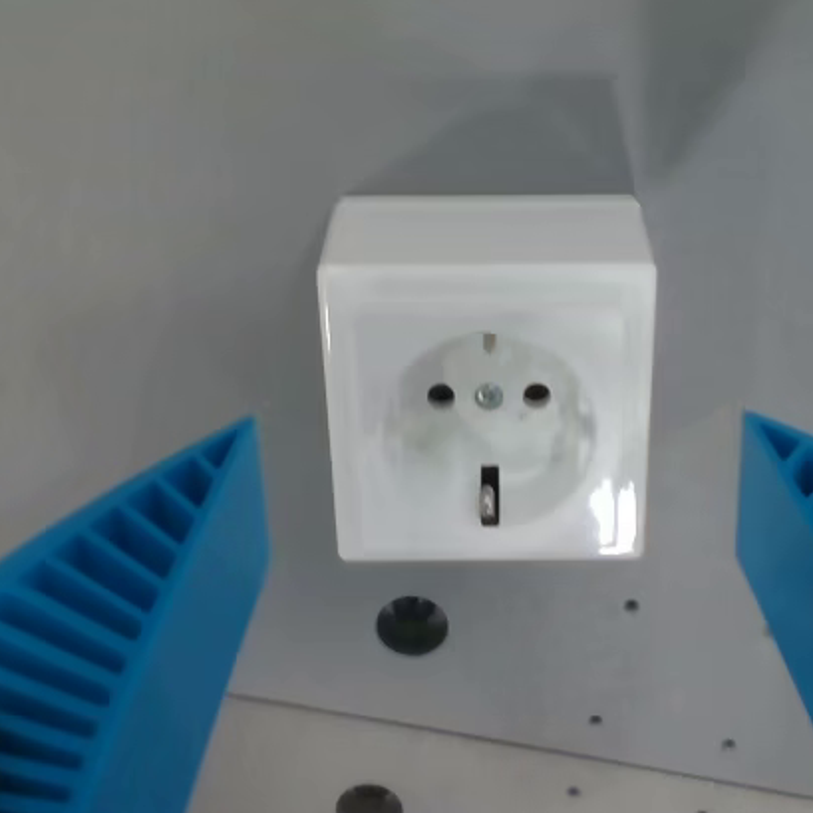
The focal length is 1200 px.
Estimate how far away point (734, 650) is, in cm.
30.5
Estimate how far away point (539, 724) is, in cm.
31.6
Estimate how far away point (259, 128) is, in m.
0.25
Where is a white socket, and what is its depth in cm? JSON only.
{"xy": [487, 321], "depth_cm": 21.4}
